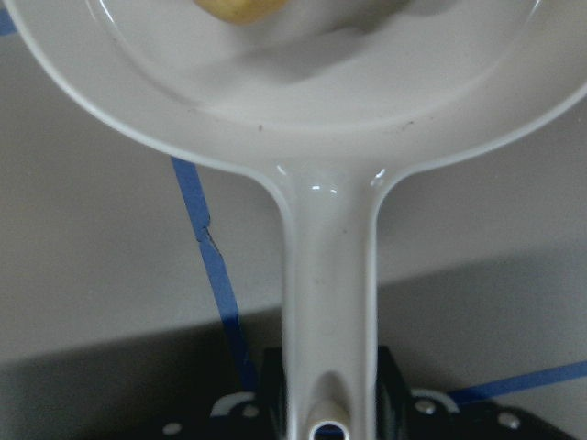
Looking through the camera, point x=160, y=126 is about 0.156 metres away.
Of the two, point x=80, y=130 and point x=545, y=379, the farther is point x=545, y=379.
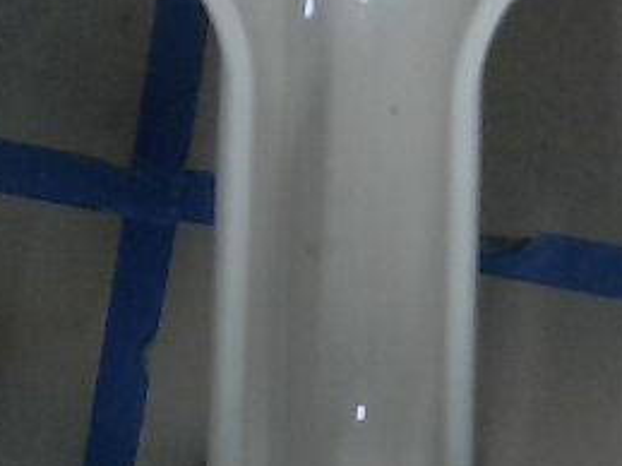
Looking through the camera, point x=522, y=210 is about 0.204 metres away.
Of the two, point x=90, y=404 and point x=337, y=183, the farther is point x=90, y=404.
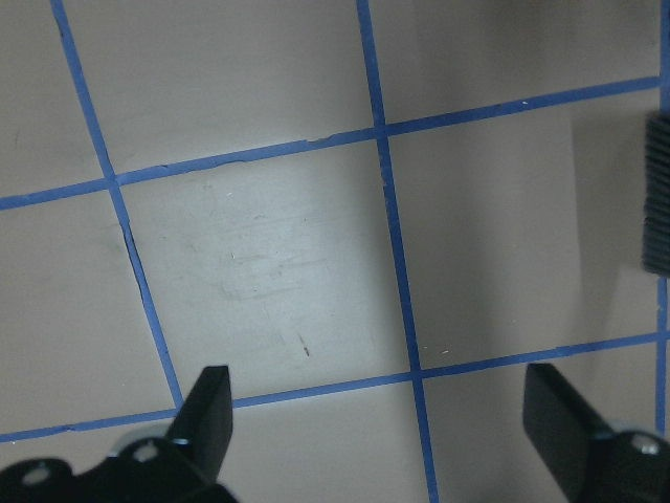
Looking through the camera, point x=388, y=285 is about 0.461 metres away.
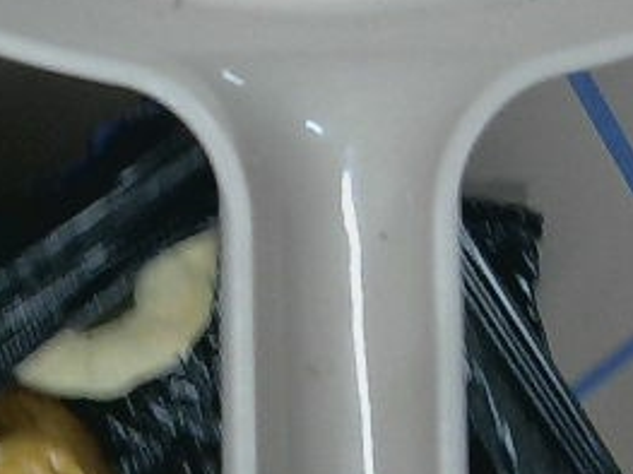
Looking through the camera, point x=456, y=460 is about 0.139 metres away.
